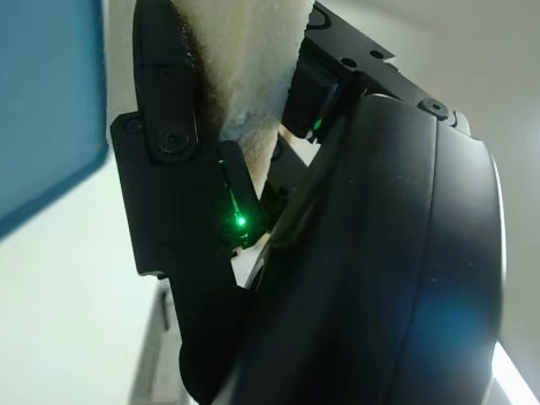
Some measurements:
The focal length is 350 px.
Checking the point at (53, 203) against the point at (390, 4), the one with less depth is the point at (53, 203).
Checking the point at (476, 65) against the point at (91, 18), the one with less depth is the point at (91, 18).
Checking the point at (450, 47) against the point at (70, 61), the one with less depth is the point at (70, 61).
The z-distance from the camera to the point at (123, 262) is 40.3 cm.
